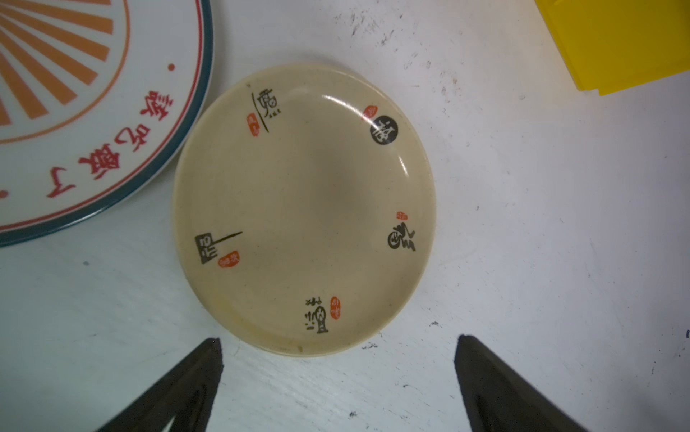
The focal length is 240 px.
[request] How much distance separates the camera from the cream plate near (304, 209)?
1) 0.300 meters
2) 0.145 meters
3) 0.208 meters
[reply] 2
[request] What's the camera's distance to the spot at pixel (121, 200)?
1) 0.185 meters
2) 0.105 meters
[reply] 2
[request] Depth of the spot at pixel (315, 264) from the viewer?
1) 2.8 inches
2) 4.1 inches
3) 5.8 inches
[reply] 3
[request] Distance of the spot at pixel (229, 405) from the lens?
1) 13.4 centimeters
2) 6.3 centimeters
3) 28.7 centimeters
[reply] 1
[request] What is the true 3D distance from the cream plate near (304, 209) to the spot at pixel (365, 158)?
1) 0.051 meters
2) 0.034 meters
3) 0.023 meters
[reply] 1
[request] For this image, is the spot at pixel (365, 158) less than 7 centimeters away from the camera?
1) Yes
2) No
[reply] 2
